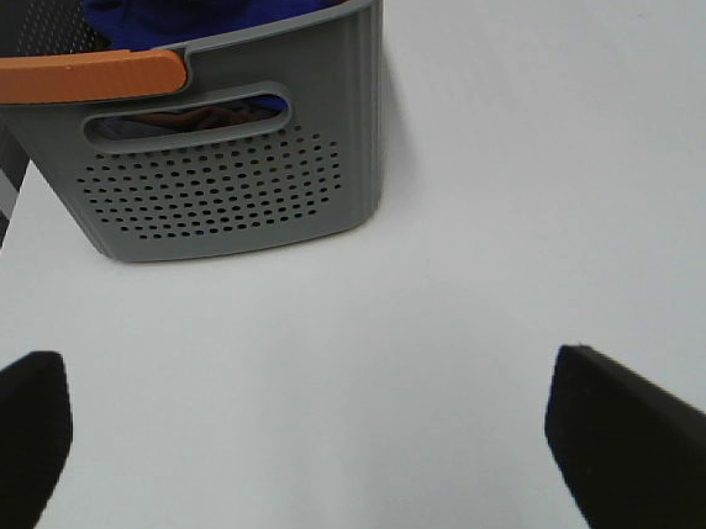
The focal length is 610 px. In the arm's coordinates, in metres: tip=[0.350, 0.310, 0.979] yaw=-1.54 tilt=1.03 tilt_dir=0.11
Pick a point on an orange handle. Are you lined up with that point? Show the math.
Orange handle: at (120, 73)
Going straight down, the gripper lands: below the image
Offset right in the image ≈ -0.104 m
Offset up in the image ≈ 0.206 m
Image right, in the arm's axes = (cos(yaw), sin(yaw)) = (cos(-1.54), sin(-1.54)) = (0.031, -1.000)
Image up, in the arm's axes = (-sin(yaw), cos(yaw)) = (1.000, 0.031)
Move = offset right · image right + offset up · image up = -0.104 · (0.031, -1.000) + 0.206 · (1.000, 0.031) = (0.203, 0.110) m
Goal = tip + move = (0.350, 0.310) + (0.203, 0.110) = (0.553, 0.420) m
Distance to move = √(0.203² + 0.110²) = 0.231 m
Lined up (within 0.02 m)? 0.231 ≥ 0.02, so no
